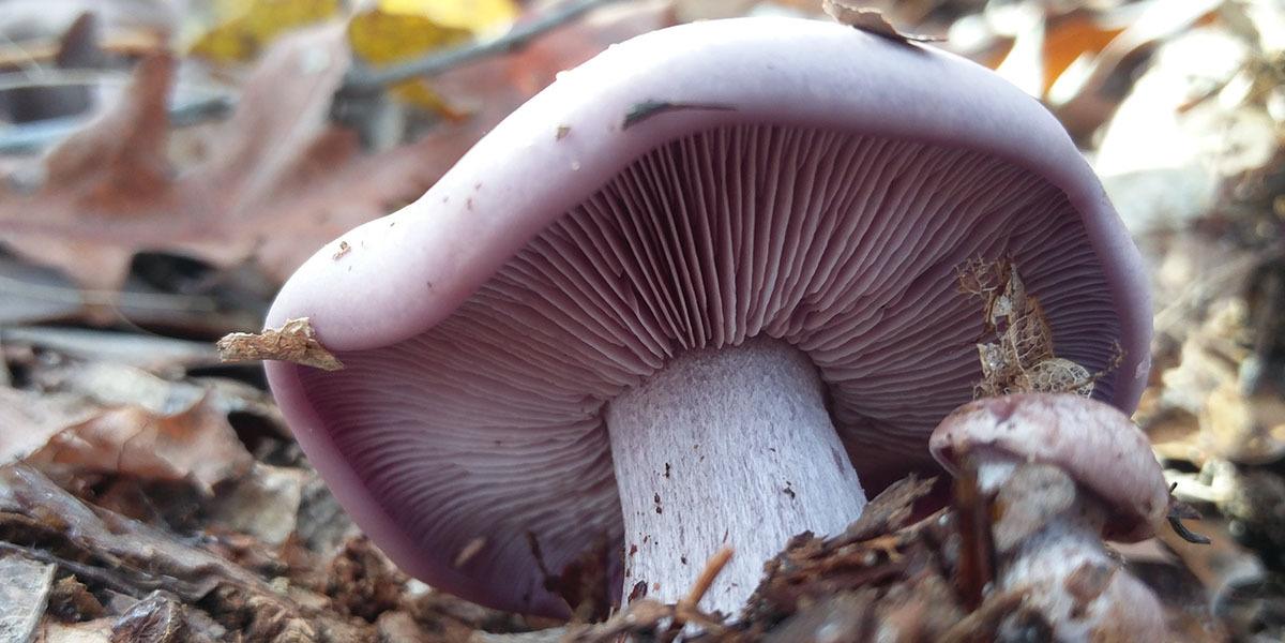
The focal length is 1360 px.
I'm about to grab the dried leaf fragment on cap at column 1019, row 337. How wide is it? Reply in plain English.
The estimated width of the dried leaf fragment on cap at column 1019, row 337 is 1.0cm.
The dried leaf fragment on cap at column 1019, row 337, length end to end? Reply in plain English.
The real-world length of the dried leaf fragment on cap at column 1019, row 337 comes to approximately 1.8cm.
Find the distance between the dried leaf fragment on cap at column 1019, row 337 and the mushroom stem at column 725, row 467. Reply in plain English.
Measured in 3D, the distance from the dried leaf fragment on cap at column 1019, row 337 to the mushroom stem at column 725, row 467 is 3.4cm.
